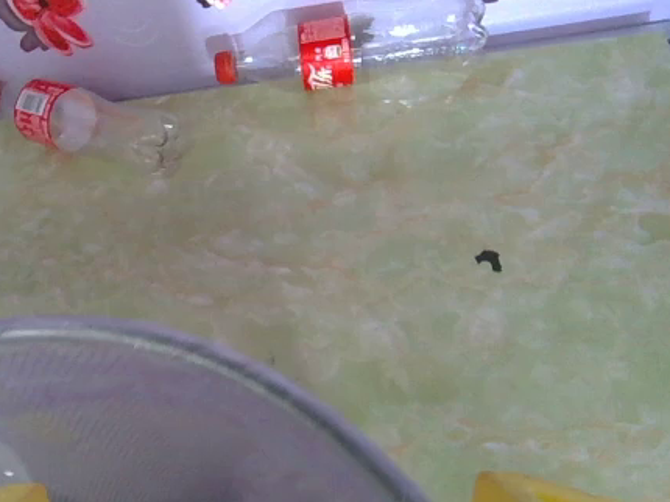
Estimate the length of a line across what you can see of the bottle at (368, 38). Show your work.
Actual size ≈ 24.2 cm
Edge pixels: (215, 64), (480, 20)
Apparent size = sqrt((480 - 215)^2 + (64 - 20)^2) = 269 px
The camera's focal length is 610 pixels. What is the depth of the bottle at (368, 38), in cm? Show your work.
Distance = focal length * actual size / apparent size = 610 * 24.2 / 269 = 54.9 cm
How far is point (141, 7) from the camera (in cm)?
55.7
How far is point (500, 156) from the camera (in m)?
0.508
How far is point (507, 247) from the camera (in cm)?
46.7
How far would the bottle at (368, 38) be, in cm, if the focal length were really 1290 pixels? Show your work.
Distance = focal length * actual size / apparent size = 1290 * 24.2 / 269 = 116.1 cm
